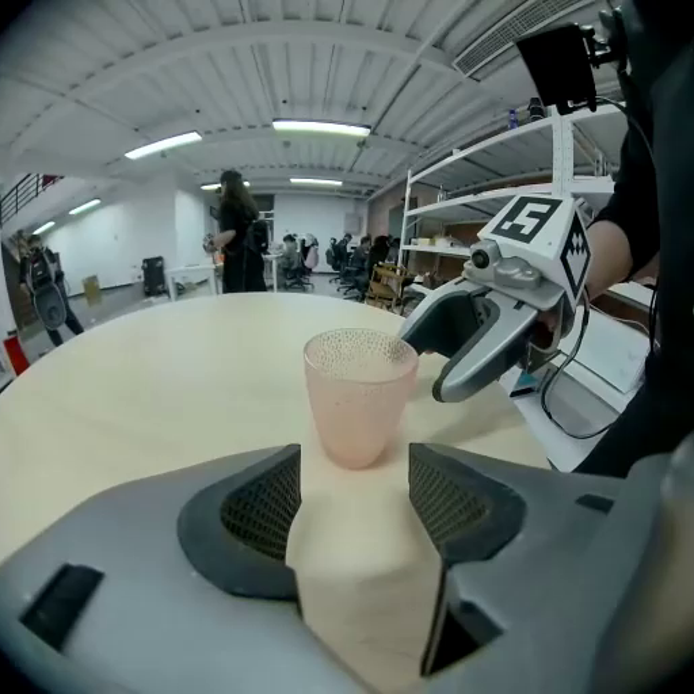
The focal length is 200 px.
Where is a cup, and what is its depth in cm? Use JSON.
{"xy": [358, 397], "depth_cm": 11.8}
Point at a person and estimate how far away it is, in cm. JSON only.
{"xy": [236, 229], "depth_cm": 139.8}
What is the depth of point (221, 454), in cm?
15.8
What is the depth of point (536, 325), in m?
0.14
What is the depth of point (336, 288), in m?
4.70
